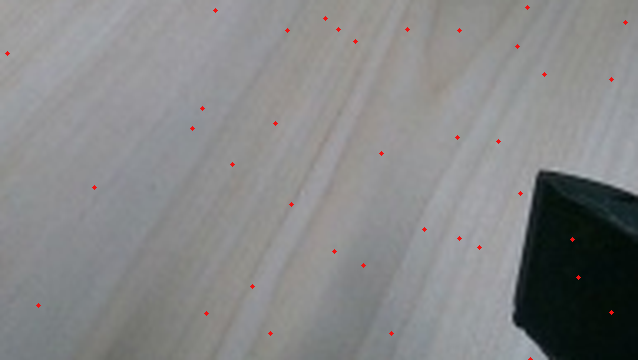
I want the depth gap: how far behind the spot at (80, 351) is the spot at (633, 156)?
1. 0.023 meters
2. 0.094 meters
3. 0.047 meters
3
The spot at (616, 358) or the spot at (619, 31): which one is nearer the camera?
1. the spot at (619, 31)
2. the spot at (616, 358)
2
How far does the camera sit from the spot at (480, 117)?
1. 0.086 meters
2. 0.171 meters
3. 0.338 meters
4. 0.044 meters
2
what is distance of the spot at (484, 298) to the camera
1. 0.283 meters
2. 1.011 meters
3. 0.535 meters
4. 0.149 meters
4
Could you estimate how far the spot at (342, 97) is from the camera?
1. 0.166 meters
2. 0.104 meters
1
